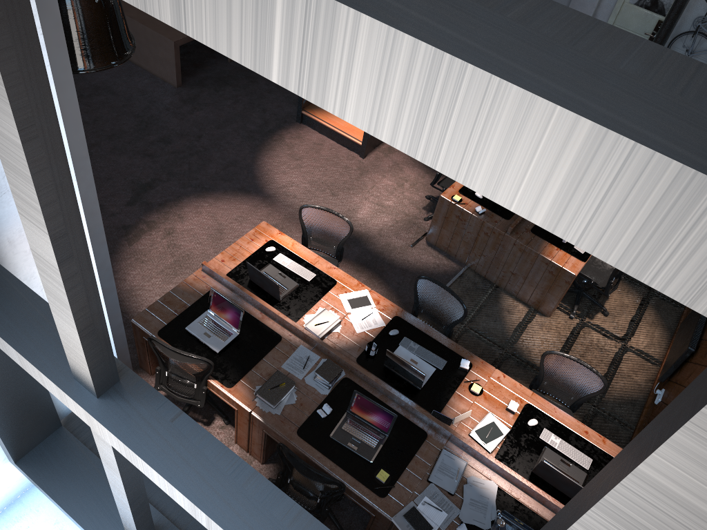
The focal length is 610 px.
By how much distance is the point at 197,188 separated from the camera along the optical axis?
25.0ft

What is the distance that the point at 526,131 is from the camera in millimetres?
272

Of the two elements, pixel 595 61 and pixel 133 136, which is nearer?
pixel 595 61

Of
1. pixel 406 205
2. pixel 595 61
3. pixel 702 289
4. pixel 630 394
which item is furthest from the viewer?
pixel 406 205

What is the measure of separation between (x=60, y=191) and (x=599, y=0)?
1179 centimetres

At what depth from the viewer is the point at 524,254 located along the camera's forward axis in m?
6.77

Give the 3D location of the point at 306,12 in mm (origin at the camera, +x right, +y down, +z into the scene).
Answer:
(-24, -127, 307)

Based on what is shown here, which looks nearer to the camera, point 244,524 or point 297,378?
point 244,524

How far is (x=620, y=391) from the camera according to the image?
647 centimetres

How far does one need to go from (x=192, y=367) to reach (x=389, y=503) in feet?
6.28

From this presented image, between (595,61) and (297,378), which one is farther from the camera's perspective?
(297,378)

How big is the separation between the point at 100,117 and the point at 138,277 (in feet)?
9.72

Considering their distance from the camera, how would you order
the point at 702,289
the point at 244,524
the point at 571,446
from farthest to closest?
the point at 571,446 > the point at 244,524 > the point at 702,289

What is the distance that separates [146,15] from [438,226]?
531cm

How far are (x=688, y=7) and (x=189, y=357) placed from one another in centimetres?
969

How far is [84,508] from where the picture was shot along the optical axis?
1.67 m

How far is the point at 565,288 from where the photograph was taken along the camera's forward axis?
6668 millimetres

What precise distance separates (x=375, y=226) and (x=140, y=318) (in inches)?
129

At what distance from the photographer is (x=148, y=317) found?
5.31 meters

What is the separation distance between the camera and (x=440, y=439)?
494 cm

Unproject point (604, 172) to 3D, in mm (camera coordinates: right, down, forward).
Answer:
(107, -40, 261)

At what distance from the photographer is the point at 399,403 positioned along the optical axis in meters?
5.08

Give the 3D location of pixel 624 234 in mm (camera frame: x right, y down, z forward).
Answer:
(120, -13, 271)
